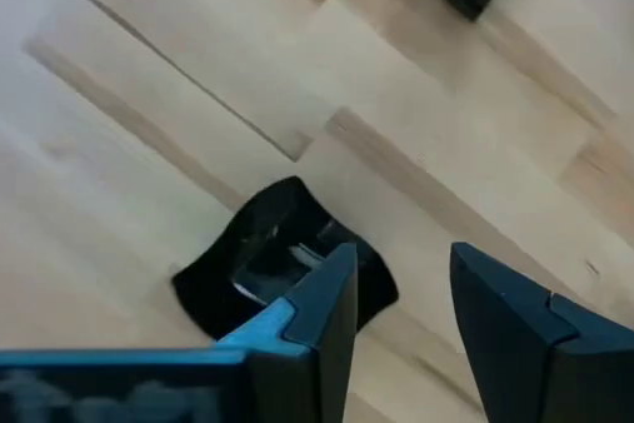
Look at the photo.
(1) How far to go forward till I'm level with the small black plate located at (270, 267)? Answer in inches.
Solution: 3.5 inches.
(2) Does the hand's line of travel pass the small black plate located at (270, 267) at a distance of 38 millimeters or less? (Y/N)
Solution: N.
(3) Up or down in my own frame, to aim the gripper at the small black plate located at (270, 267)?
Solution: Down.
